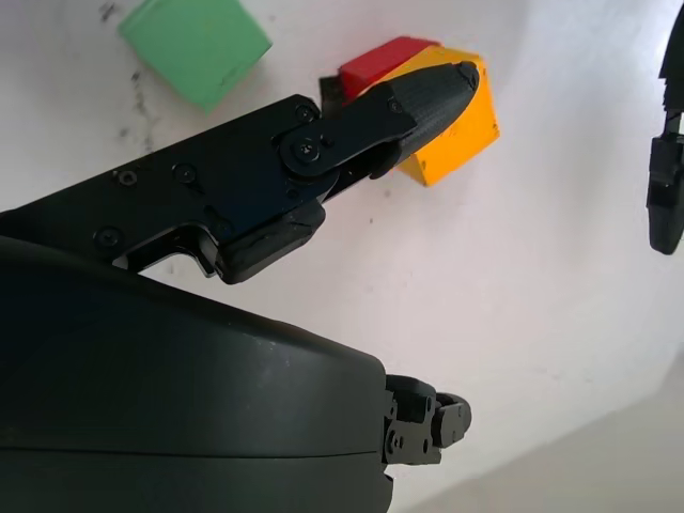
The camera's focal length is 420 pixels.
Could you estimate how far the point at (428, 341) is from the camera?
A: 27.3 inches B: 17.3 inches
B: 17.3 inches
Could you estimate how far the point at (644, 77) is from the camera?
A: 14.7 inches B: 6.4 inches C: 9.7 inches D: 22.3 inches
A: 14.7 inches
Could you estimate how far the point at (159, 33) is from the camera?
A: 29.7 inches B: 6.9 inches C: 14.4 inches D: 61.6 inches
B: 6.9 inches
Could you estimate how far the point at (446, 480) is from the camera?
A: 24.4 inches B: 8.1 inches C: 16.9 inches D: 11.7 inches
A: 24.4 inches
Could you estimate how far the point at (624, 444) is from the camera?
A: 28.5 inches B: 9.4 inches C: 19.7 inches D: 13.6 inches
A: 28.5 inches
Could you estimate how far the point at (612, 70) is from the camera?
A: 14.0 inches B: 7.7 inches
A: 14.0 inches
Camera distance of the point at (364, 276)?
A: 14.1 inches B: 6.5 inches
A: 14.1 inches
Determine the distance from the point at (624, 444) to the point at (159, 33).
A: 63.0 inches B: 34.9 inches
B: 34.9 inches
